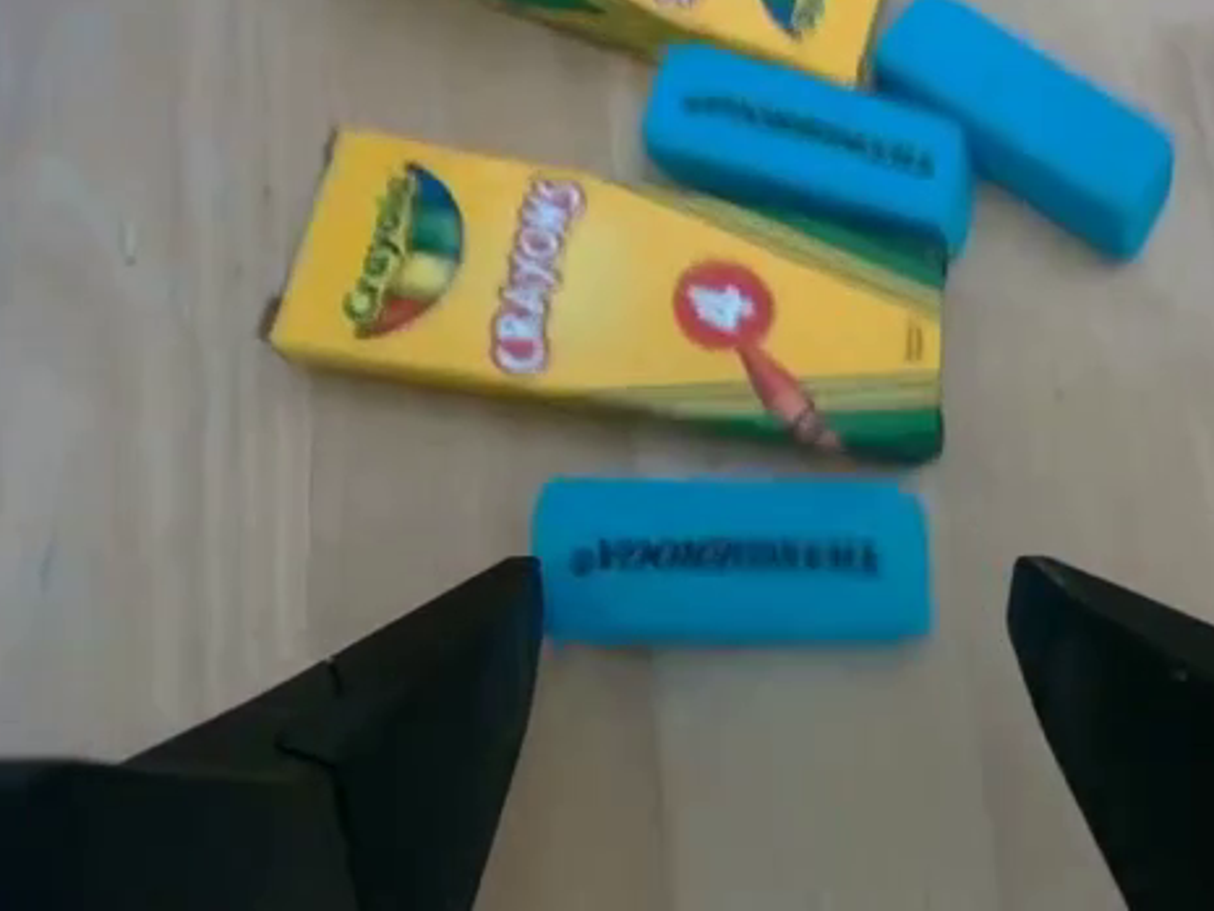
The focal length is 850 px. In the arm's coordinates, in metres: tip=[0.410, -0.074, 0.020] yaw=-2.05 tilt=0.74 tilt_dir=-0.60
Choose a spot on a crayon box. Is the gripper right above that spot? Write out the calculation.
Crayon box: at (612, 291)
Where the gripper would land: (766, 598)
Gap right in the image ~ -0.022 m
Gap up in the image ~ 0.045 m
Image right, in the arm's axes = (cos(yaw), sin(yaw)) = (cos(-2.05), sin(-2.05)) = (-0.461, -0.887)
Image up, in the arm's axes = (-sin(yaw), cos(yaw)) = (0.887, -0.461)
Move = gap right * image right + gap up * image up = -0.022 * (-0.461, -0.887) + 0.045 * (0.887, -0.461) = (0.050, -0.001) m
Goal = tip + move = (0.410, -0.074) + (0.050, -0.001) = (0.460, -0.075) m
Distance to move = sqrt(0.050**2 + (-0.001)**2) = 0.050 m
Lined up (within 0.02 m)? 0.050 >= 0.02, so no
